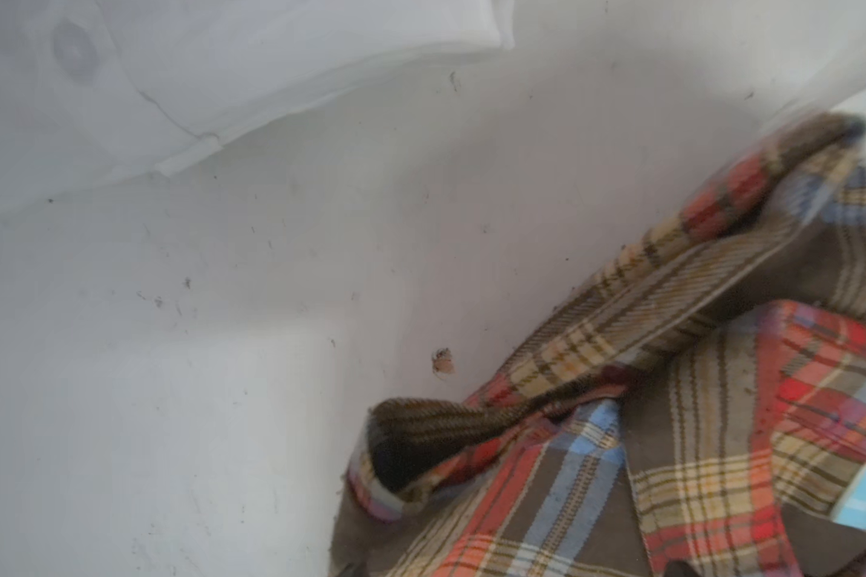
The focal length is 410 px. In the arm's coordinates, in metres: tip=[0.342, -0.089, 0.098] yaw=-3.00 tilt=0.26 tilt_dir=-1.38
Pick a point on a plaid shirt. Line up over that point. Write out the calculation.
Plaid shirt: at (809, 331)
Spot straight below the gripper: (472, 464)
Error right in the image ≈ 0.095 m
Error up in the image ≈ 0.042 m
Image right, in the arm's axes = (cos(yaw), sin(yaw)) = (cos(-3.00), sin(-3.00)) = (-0.990, -0.141)
Image up, in the arm's axes = (-sin(yaw), cos(yaw)) = (0.141, -0.990)
Move = error right × image right + error up × image up = 0.095 × (-0.990, -0.141) + 0.042 × (0.141, -0.990) = (-0.088, -0.055) m
Goal = tip + move = (0.342, -0.089) + (-0.088, -0.055) = (0.254, -0.144) m
Distance to move = √((-0.088)² + (-0.055)²) = 0.104 m
Lined up to begin with (within 0.02 m)? 0.104 ≥ 0.02, so no
